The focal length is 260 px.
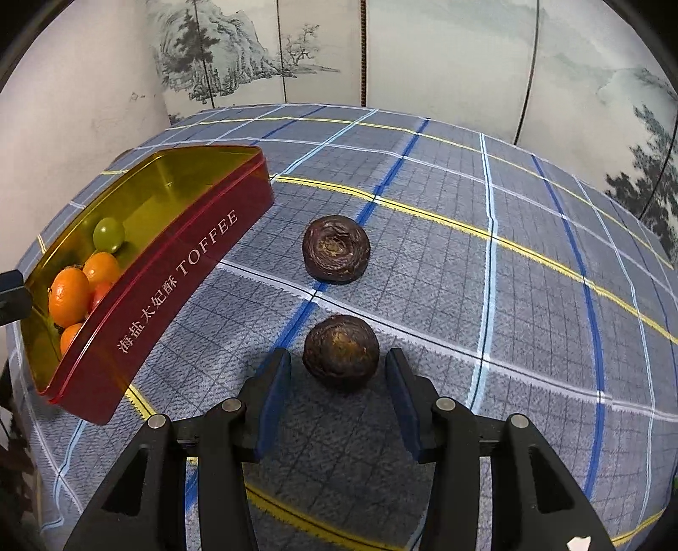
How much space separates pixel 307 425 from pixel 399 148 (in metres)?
0.312

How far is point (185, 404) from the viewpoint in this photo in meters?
0.110

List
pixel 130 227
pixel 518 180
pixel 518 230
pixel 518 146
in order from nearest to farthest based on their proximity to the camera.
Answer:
pixel 518 230, pixel 130 227, pixel 518 180, pixel 518 146

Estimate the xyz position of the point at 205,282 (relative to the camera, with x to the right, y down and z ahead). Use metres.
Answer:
(-0.089, -0.003, 0.161)

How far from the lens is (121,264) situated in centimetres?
17.6

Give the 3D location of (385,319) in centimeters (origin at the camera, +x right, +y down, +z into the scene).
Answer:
(2.7, 1.8, 14.2)

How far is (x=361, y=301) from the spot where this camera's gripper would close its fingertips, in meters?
0.037

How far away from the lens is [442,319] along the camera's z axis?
14.0 cm

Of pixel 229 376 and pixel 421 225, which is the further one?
pixel 421 225

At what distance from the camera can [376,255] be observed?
0.171 meters

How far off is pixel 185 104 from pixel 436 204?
5.615 ft

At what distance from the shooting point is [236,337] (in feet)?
0.443

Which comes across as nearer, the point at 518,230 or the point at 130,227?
the point at 518,230

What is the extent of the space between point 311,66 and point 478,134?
754 mm

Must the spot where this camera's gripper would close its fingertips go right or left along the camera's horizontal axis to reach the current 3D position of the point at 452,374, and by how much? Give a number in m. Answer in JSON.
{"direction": "right", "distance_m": 0.058}

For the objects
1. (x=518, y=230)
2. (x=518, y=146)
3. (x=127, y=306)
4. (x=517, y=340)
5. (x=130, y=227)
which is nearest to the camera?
(x=127, y=306)

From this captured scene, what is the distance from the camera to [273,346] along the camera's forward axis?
5.20 inches

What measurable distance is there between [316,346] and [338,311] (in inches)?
1.51

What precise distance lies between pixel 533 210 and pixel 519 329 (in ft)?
0.555

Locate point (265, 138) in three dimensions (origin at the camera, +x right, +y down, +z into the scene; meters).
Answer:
(-0.104, -0.217, 0.326)

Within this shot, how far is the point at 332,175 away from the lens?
0.788ft

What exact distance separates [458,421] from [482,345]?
7.9 cm

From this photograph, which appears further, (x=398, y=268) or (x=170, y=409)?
(x=398, y=268)

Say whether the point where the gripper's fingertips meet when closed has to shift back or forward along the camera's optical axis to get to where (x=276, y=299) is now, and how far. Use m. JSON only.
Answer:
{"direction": "forward", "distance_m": 0.021}

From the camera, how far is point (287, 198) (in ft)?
0.717

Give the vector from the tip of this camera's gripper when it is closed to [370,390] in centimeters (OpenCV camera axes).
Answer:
(1.5, 1.3, -1.2)

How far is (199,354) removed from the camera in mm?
128
